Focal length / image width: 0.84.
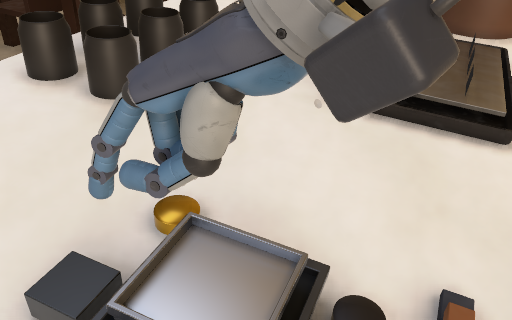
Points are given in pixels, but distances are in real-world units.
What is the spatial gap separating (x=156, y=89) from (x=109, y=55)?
729mm

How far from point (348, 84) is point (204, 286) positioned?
37.5cm

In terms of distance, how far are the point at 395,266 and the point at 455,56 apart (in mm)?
523

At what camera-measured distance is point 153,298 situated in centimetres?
41.5

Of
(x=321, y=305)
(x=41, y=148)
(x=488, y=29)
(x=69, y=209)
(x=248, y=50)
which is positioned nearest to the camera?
(x=248, y=50)

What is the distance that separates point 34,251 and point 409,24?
577 millimetres

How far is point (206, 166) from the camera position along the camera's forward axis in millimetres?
201

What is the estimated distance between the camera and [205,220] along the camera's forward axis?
1.610 feet

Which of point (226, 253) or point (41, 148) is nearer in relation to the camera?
point (226, 253)

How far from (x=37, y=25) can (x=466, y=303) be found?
92.3 cm

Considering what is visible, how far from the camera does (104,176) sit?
0.238 m

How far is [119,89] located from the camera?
0.898 metres

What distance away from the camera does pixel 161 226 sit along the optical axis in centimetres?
58.2

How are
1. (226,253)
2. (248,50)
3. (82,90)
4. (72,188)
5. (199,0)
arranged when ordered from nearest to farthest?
(248,50)
(226,253)
(72,188)
(82,90)
(199,0)

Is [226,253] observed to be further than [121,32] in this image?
No

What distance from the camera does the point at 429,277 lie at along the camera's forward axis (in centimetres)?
55.1

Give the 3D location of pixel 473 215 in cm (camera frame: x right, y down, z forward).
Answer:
(33.2, 8.5, 66.0)

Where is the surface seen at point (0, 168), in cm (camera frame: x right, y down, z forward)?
(-40.5, 1.3, 68.5)

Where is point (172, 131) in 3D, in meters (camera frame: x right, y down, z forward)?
(-0.045, -0.015, 0.232)

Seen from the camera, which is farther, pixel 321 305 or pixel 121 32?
pixel 121 32

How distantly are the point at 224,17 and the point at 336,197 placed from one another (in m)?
0.534

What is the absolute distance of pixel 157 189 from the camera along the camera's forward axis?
0.712 ft

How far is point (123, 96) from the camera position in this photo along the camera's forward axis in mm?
206
